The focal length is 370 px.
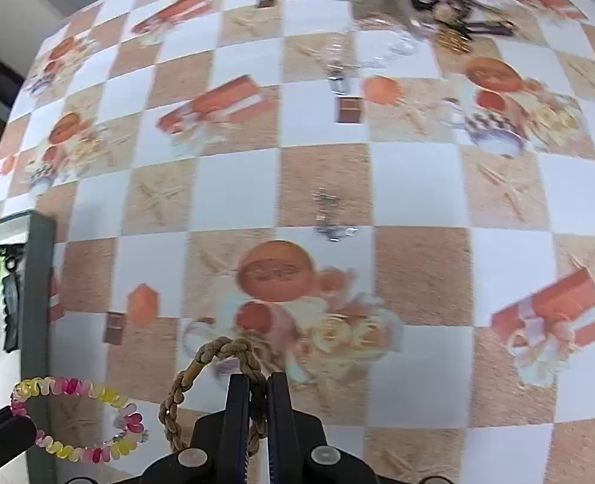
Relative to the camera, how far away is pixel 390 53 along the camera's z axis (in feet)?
0.937

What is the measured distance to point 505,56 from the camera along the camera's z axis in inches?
10.46

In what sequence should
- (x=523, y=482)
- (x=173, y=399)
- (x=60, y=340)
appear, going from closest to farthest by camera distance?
1. (x=173, y=399)
2. (x=523, y=482)
3. (x=60, y=340)

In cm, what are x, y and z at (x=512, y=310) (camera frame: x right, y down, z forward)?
(14.4, 4.0, 21.0)

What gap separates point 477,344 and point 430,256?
0.065 m

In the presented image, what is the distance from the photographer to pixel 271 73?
0.301 metres

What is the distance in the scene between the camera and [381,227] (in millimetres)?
244

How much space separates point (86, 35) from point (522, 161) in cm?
53.7

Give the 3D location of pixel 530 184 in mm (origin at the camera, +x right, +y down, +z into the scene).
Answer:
(174, -48, 232)

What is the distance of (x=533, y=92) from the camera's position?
251 mm

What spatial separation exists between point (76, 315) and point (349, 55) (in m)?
0.329

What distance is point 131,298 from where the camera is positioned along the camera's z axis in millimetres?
264

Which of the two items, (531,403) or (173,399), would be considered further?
(531,403)

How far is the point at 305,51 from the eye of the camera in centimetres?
30.2

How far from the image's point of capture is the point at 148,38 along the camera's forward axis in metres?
0.357

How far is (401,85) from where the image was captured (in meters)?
0.274

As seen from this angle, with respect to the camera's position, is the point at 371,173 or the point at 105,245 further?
the point at 105,245

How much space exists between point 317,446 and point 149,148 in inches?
11.76

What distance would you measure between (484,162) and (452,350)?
5.37 inches

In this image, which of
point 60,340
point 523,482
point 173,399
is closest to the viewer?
point 173,399

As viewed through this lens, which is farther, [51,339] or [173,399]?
[51,339]

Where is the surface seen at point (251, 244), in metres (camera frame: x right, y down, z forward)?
(-0.032, 0.001, 0.257)

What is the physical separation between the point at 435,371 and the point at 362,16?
0.313m
